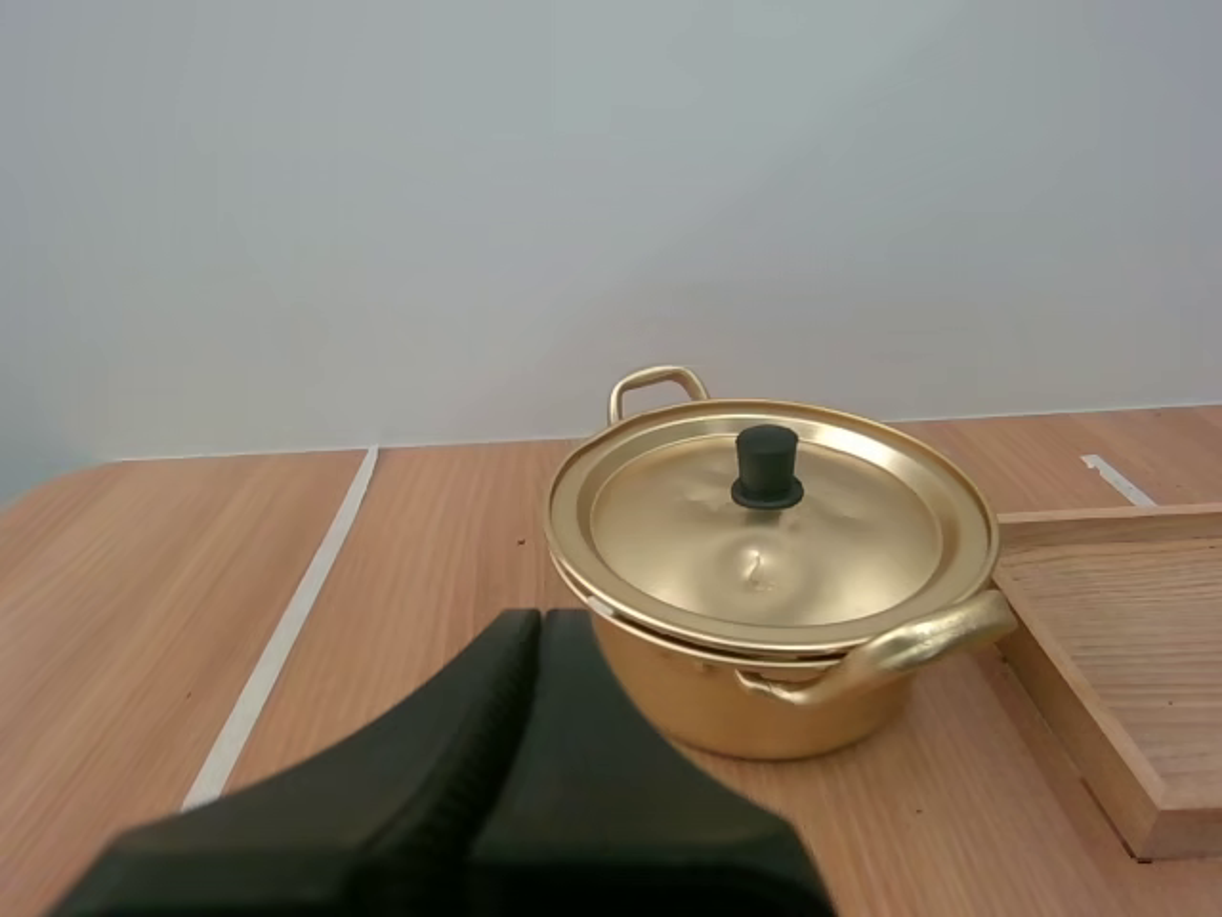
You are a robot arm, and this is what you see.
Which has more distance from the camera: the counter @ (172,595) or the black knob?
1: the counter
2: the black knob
1
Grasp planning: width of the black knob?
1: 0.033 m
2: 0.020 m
2
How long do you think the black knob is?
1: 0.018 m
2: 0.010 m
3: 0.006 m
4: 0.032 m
4
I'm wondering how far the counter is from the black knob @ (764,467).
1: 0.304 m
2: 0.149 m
1
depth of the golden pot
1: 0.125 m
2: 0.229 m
2
